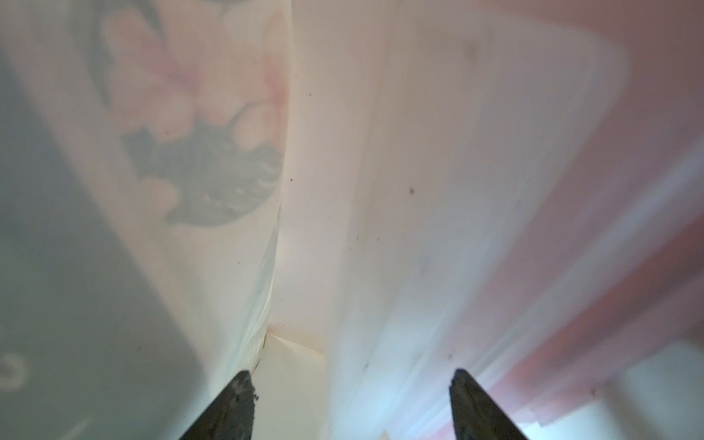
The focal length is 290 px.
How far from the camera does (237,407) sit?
0.087m

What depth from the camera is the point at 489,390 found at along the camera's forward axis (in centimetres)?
16.5

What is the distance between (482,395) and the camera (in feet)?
0.266

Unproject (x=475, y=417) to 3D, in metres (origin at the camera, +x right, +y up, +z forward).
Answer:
(0.033, -0.049, 0.077)

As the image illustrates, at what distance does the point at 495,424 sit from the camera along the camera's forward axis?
0.235ft

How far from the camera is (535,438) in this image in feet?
0.500

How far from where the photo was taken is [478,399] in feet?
0.261

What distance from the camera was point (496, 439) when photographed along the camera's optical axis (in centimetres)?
6.8

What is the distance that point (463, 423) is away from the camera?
0.277ft

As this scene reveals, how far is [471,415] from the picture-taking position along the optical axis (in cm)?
7.9
